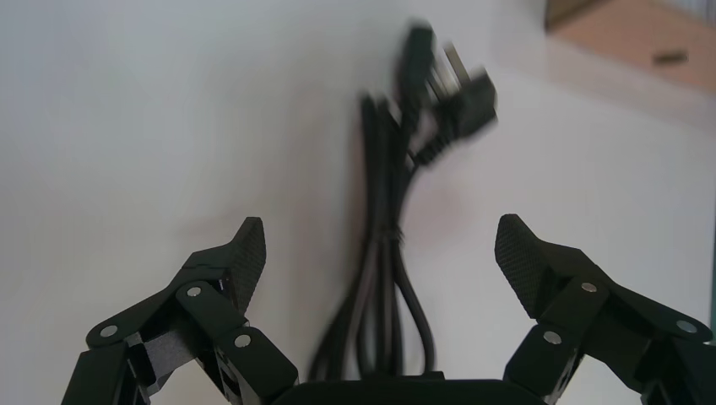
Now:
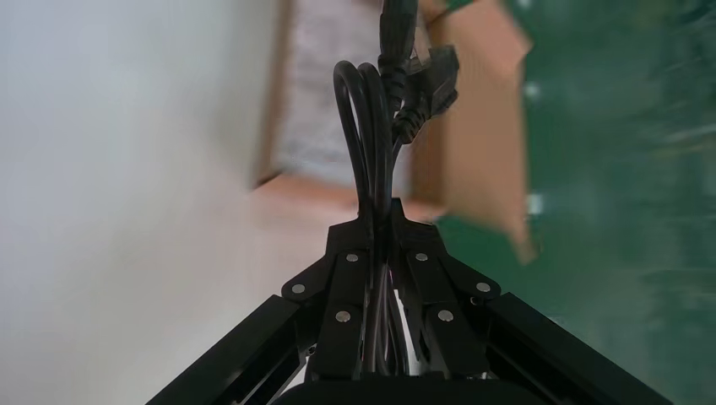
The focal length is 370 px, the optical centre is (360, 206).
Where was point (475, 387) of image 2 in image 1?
on the gripper
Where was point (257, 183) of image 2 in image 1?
[545, 33]
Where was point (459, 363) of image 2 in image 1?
on the gripper
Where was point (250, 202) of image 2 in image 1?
[532, 58]
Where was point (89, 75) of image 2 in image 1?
out of view
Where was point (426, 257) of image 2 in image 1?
on the gripper
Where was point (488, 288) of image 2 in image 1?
on the gripper
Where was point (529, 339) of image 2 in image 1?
on the gripper
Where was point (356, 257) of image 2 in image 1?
on the gripper
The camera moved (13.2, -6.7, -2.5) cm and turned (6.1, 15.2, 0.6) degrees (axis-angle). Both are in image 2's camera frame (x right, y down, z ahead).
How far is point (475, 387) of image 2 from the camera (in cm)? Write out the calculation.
Same point in image 1: it moves with the camera, so can't triangulate
Depth by eye ≈ 6.8 cm
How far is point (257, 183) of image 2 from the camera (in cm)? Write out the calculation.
Same point in image 1: (545, 33)
Lens distortion: small
Without the rotation = (545, 33) rotated by (-6.1, -15.2, -0.6) degrees = (428, 90)
Disparity in x = 428 - 257 = 171 px
Pixels from centre = 428 - 360 = 68 px
Depth = (focal length * move right - pixels from centre * move ahead) / disparity = (370 * 13.2 - 68 * (-2.5)) / 171 = (4884 - (-170)) / 171 = 5054 / 171 = 29.6 cm
